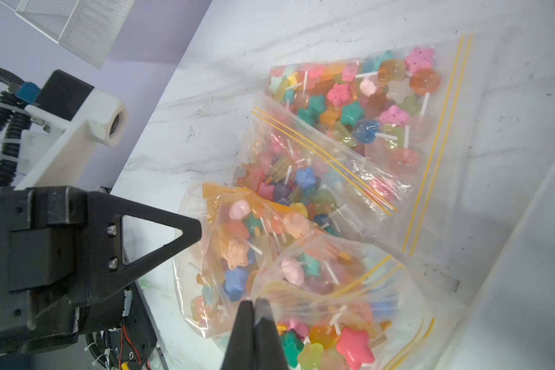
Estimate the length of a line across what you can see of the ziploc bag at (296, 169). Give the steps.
Real span ≈ 18.7 cm
Opposite edges: (246, 137), (381, 222)
Apparent span = √((381 - 246)² + (222 - 137)²) = 160 px
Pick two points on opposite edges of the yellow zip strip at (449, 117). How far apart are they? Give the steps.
Real span ≈ 18.3 cm
Opposite edges: (412, 255), (472, 36)
Apparent span = √((472 - 412)² + (255 - 36)²) = 227 px
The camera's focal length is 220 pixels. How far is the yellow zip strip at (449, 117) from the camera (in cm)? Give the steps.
Depth = focal length · real span / apparent span = 220 · 18.3 / 227 = 17.7 cm
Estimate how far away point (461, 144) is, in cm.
17.1
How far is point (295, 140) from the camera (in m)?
0.242
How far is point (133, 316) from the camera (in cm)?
33.6
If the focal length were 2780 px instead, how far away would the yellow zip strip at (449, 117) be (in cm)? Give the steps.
Depth = focal length · real span / apparent span = 2780 · 18.3 / 227 = 224.1 cm
